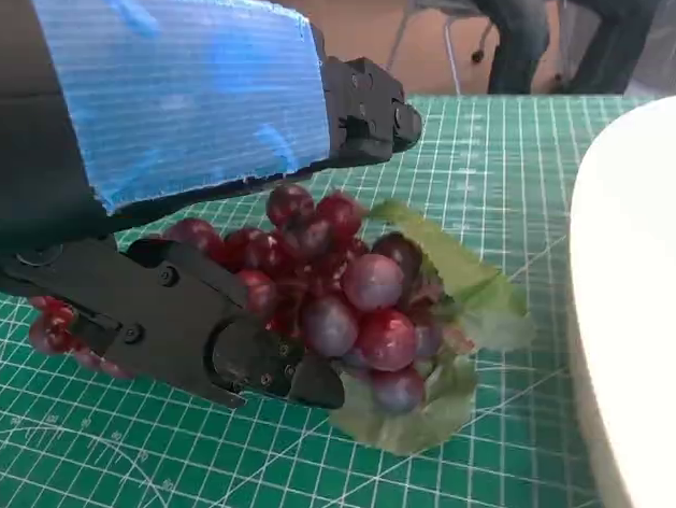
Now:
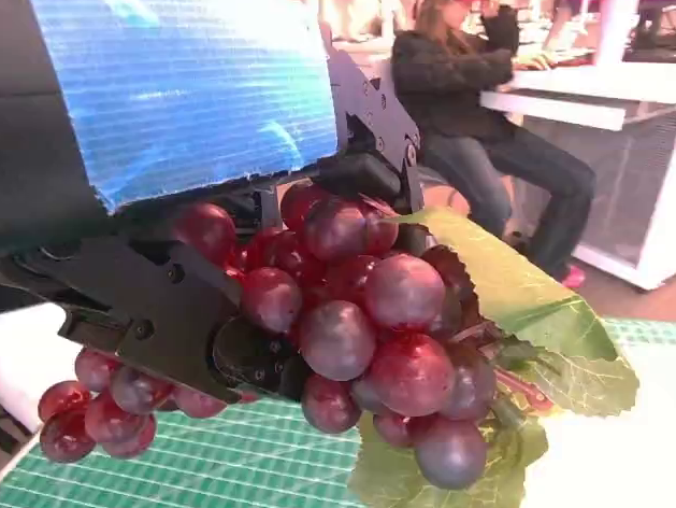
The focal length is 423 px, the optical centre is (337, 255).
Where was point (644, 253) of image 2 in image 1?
out of view
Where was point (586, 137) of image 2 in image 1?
out of view
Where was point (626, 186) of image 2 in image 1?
out of view
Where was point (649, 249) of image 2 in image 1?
out of view
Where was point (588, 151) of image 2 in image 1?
out of view
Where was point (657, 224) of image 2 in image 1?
out of view
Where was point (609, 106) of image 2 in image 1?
out of view
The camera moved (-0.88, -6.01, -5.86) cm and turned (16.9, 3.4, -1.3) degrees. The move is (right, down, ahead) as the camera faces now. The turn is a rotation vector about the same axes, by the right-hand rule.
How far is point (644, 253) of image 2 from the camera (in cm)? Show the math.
In image 1: out of view, so can't triangulate
Estimated depth ≈ 154.9 cm
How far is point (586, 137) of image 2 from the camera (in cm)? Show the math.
In image 1: out of view, so can't triangulate
Estimated depth ≈ 160.2 cm
